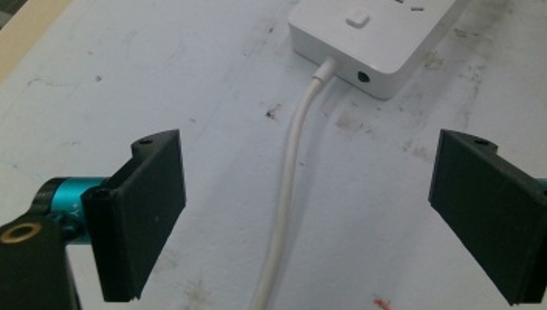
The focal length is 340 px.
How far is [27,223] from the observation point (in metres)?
0.07

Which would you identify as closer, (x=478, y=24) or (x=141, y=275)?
(x=141, y=275)

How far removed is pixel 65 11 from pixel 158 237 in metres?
0.33

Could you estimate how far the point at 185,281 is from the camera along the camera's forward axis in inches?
7.73

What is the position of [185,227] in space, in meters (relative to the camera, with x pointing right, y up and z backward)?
(-0.055, -0.045, -0.210)

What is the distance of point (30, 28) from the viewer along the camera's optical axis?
1.124 ft

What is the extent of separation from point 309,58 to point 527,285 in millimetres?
196

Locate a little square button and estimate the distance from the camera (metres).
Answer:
[355,17], 0.210 metres

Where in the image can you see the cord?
(290, 185)

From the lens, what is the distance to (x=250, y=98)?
240 millimetres

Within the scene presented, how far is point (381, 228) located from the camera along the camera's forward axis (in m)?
0.19

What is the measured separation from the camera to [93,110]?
26.4cm

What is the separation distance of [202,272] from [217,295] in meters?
0.02

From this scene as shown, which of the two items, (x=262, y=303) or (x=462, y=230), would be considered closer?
(x=462, y=230)

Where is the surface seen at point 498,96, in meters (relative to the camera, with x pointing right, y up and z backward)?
(0.140, 0.036, -0.205)

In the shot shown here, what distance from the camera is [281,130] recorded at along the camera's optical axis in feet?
0.74

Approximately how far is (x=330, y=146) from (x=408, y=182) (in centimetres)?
5.0

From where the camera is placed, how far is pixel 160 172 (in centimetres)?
9.0

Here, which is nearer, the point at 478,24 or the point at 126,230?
the point at 126,230

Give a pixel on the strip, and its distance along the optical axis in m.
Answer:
(389, 13), 0.210 m
